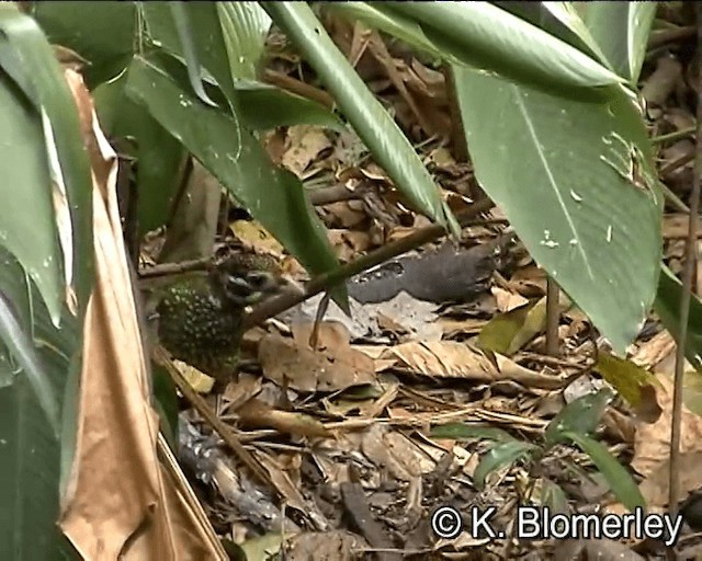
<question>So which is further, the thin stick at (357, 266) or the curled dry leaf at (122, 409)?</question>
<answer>the thin stick</answer>
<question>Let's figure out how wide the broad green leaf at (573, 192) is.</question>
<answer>0.11 metres</answer>
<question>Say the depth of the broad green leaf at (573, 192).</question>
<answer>1.38 metres</answer>
